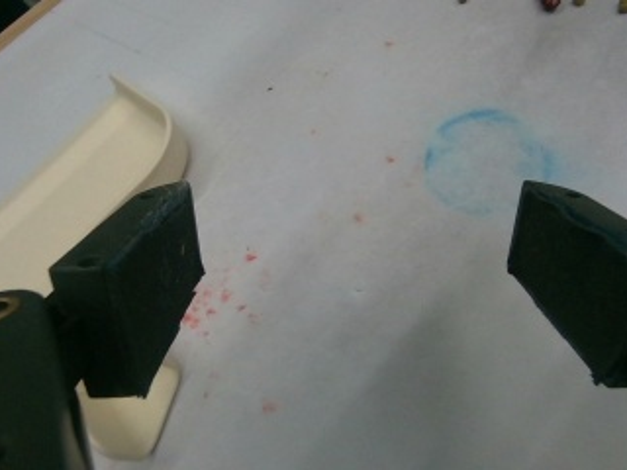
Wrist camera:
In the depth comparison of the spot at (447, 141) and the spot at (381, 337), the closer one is the spot at (381, 337).
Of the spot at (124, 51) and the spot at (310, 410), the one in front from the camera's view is the spot at (310, 410).
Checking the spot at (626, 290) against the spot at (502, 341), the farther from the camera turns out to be the spot at (502, 341).
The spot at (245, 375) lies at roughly 15 cm from the camera.
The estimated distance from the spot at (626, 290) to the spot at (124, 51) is 32 cm.
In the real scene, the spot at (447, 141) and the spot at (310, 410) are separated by 11 cm, point to point.
